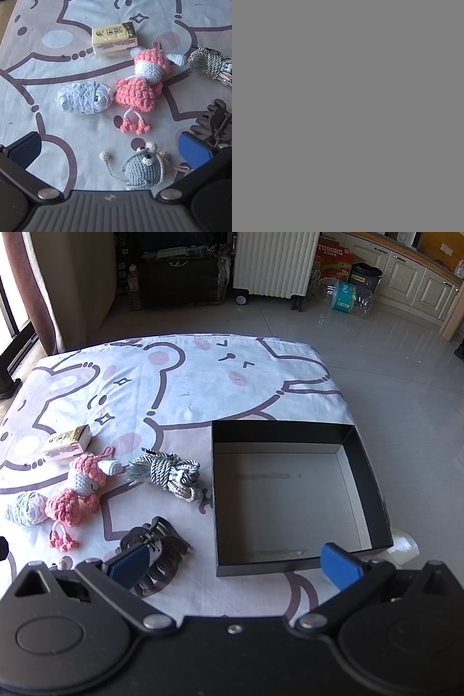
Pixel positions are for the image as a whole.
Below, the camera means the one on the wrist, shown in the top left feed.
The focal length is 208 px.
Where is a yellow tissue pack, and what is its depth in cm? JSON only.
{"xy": [114, 41], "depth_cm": 33.3}
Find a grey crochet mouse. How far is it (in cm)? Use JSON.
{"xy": [145, 168], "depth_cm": 23.4}
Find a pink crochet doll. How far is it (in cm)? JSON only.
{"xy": [142, 87], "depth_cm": 28.3}
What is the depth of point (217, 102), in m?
0.29
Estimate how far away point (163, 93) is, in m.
0.32
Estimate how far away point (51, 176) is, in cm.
28.3
